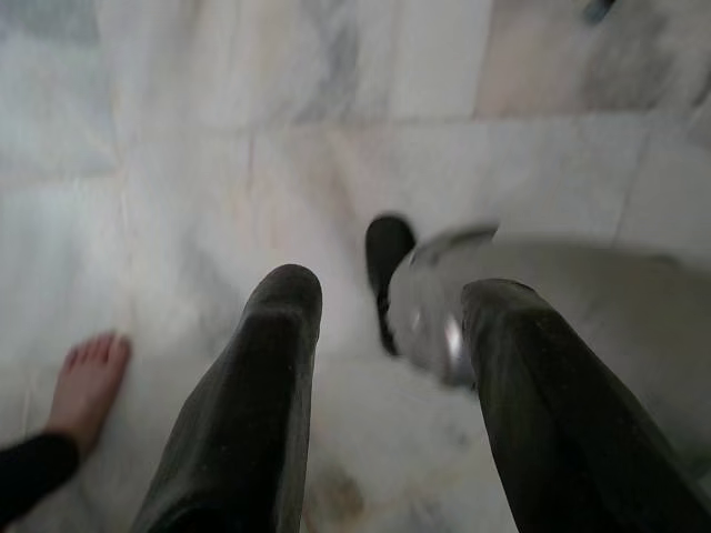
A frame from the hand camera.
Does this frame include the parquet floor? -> No.
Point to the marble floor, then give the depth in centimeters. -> (x=223, y=133), 61.0 centimetres
